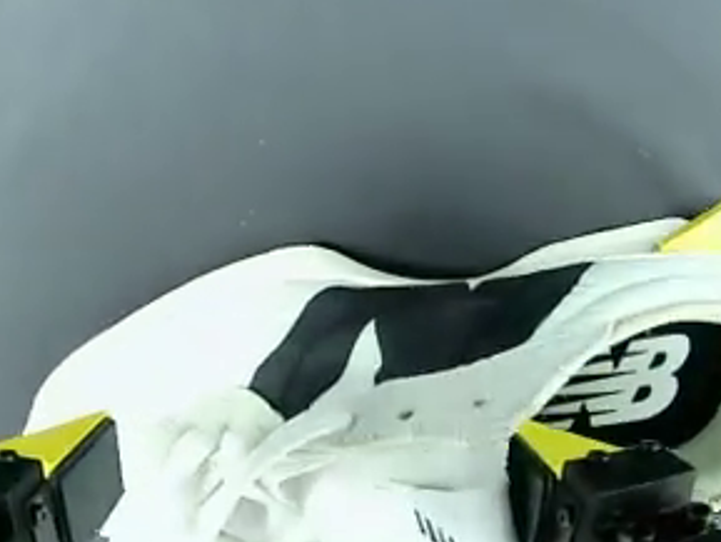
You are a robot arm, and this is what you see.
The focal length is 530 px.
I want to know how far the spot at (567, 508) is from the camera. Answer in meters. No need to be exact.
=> That's 0.07 m.
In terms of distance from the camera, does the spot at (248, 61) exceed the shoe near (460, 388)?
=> Yep
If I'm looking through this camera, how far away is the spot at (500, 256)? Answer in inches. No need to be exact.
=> It's roughly 8 in from the lens.
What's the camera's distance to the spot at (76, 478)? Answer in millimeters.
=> 79 mm, roughly.
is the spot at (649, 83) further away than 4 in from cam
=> Yep
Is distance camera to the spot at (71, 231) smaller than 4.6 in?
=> Nope
